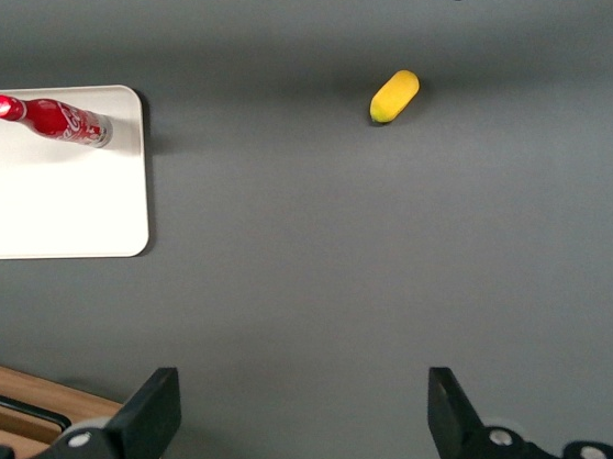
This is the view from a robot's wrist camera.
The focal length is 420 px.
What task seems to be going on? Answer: It may be a pick-and-place task with objects on a grey surface, but the gripper isn't holding anything, so the exact task isn't clear.
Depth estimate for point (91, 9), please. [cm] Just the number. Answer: 66.8
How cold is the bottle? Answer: I can't tell the bottle's temperature from a photo.
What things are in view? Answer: A red bottle, a white tray, a yellow oblong object, a wooden item with a black handle, and gripper fingers.
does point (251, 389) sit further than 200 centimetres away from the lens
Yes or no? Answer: No.
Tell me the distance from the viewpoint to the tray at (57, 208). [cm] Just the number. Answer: 69.6
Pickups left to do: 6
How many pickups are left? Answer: There are 6 pickups left to do.
